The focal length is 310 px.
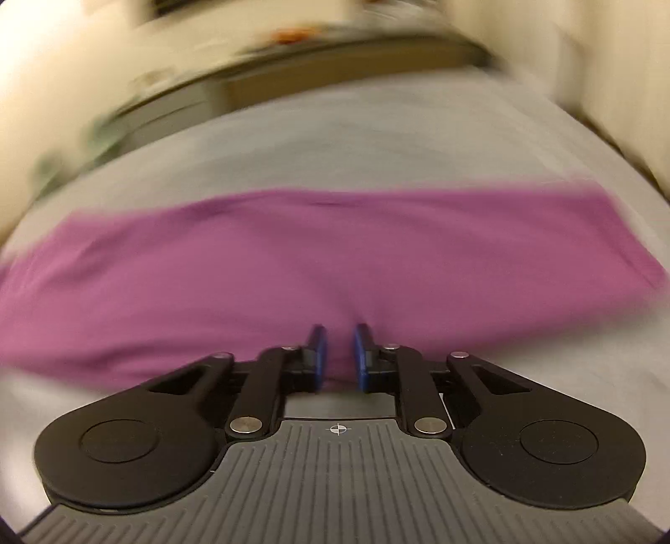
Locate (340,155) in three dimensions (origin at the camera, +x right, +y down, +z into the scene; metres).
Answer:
(-0.002, -0.146, 0.387)

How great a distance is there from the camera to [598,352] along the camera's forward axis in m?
0.171

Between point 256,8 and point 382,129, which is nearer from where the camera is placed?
point 382,129

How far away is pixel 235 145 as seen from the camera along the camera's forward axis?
0.452 meters

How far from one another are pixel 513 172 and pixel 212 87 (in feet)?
4.701

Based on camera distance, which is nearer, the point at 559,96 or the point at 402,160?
the point at 402,160

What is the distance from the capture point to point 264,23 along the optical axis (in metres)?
1.288

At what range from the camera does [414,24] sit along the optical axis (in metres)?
1.071

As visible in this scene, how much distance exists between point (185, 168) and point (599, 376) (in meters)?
0.560

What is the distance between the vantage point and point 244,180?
0.373 meters

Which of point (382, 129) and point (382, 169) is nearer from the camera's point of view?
point (382, 169)

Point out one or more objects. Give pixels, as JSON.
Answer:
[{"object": "crumpled purple knit garment", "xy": [293, 260]}]

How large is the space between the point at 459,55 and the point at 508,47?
648 millimetres

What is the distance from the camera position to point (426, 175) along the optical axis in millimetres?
339

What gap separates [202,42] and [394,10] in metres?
1.093

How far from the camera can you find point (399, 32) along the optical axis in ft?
3.597

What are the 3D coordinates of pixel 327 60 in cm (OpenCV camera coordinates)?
(-6.4, -92.5, 116.9)

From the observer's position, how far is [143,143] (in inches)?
54.47
